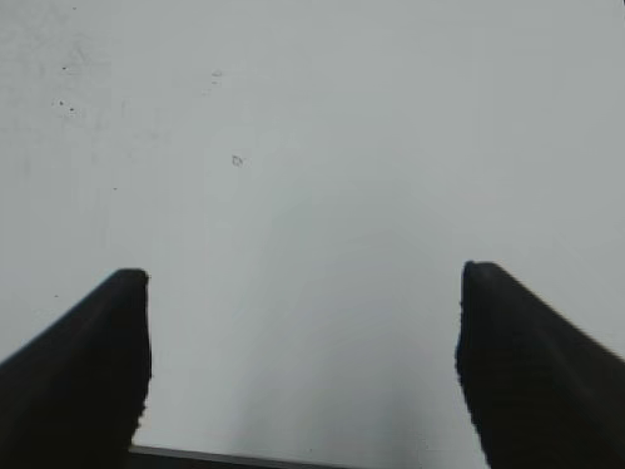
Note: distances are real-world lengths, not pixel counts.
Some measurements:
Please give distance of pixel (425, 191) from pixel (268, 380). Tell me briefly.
The Euclidean distance from pixel (425, 191) to pixel (268, 380) measures 6 in.
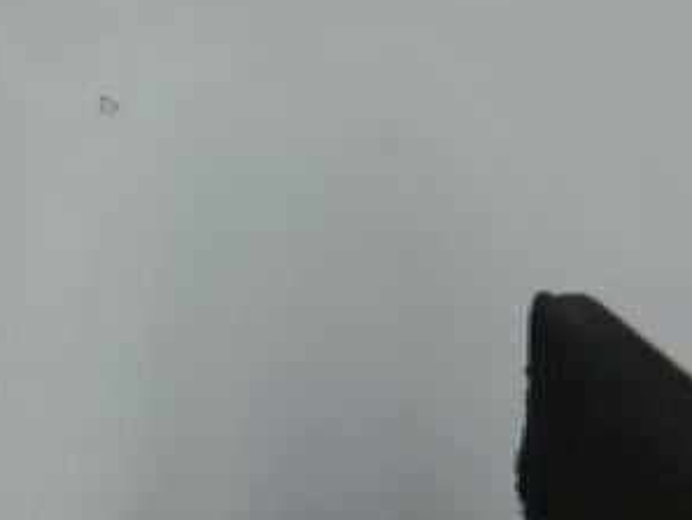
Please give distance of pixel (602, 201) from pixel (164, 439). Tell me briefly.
The Euclidean distance from pixel (602, 201) to pixel (164, 439) measures 7 in.
